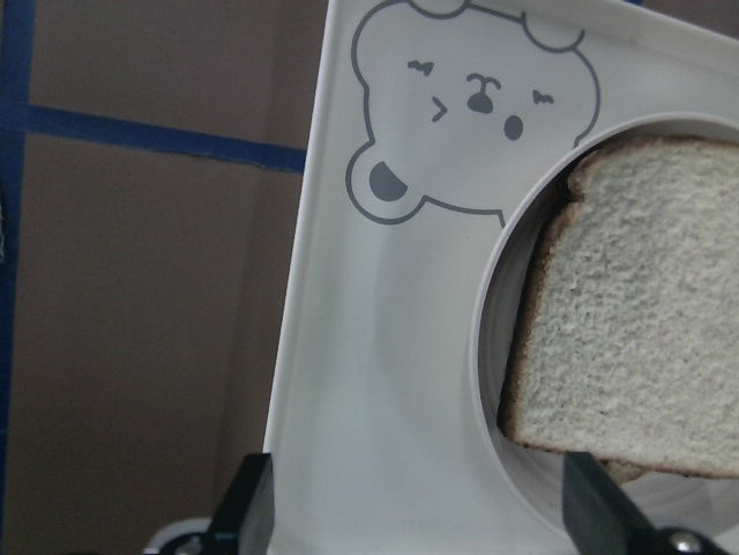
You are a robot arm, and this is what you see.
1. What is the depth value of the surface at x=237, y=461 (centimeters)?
22 cm
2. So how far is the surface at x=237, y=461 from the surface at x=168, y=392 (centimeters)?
4 cm
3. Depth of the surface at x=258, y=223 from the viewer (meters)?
0.21 m
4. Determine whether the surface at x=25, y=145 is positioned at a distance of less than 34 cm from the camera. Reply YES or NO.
YES
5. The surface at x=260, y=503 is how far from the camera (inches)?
5 in
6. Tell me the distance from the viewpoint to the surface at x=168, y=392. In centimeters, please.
21 cm
